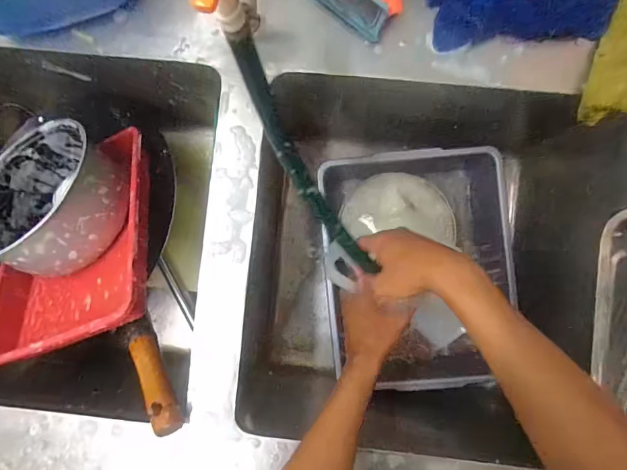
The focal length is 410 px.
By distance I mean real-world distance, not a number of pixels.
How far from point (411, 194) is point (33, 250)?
569 millimetres

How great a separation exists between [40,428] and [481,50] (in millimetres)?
727

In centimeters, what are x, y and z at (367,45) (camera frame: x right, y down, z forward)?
(6.7, -23.6, 51.8)

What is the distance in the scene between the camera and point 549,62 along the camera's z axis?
1.714 feet

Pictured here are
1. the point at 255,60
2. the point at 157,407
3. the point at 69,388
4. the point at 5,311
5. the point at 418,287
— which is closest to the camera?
the point at 255,60

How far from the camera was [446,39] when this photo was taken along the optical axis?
0.516 meters

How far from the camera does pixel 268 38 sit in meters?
0.505

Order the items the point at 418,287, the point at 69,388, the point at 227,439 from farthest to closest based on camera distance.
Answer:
the point at 227,439 → the point at 69,388 → the point at 418,287

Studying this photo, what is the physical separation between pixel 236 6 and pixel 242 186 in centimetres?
24.3

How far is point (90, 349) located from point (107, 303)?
183 millimetres

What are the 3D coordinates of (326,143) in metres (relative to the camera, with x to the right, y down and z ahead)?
(0.026, -0.180, 0.811)

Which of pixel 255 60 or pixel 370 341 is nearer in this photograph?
pixel 255 60

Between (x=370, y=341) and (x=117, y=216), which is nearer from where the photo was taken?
(x=370, y=341)

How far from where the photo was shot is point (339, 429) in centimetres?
42.6

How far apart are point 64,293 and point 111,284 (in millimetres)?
93

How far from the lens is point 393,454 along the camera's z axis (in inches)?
19.95

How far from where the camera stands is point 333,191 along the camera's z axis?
0.790 m

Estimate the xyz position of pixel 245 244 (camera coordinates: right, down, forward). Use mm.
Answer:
(-85, 12, 512)

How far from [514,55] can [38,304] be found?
2.507 feet

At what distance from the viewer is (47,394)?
0.682 meters

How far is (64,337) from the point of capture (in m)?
0.519

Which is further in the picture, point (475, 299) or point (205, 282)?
point (205, 282)

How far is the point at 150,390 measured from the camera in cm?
50.4
